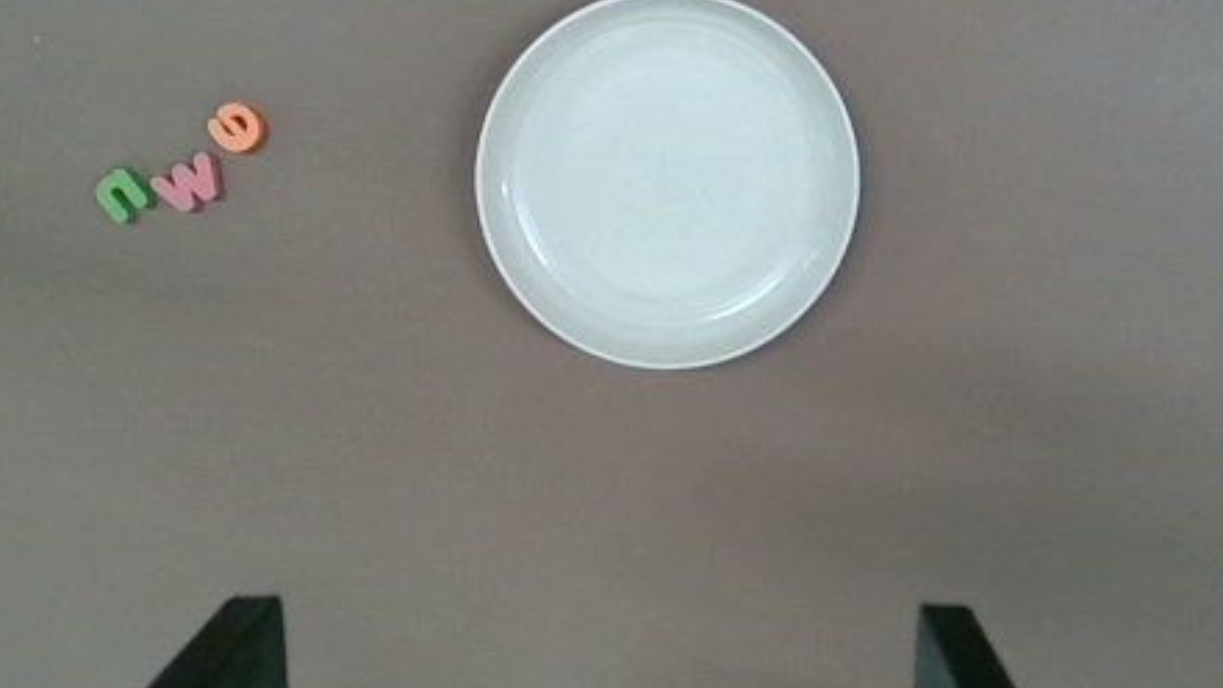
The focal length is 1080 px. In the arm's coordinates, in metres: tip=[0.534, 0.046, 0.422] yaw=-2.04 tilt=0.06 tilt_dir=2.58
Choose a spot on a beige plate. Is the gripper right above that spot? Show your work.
Beige plate: pixel (664, 176)
Spot straight below the gripper: (657, 210)
Error right in the picture ≈ 0.004 m
Error up in the picture ≈ 0.019 m
Picture right, in the arm's axes = (cos(yaw), sin(yaw)) = (cos(-2.04), sin(-2.04)) = (-0.452, -0.892)
Picture up, in the arm's axes = (-sin(yaw), cos(yaw)) = (0.892, -0.452)
Move = error right · picture right + error up · picture up = 0.004 · (-0.452, -0.892) + 0.019 · (0.892, -0.452) = (0.015, -0.012) m
New position = tip + move = (0.534, 0.046) + (0.015, -0.012) = (0.549, 0.034) m
Length of the move = √(0.015² + (-0.012)²) = 0.019 m
Lined up (within 0.02 m)? 0.019 < 0.02, so yes
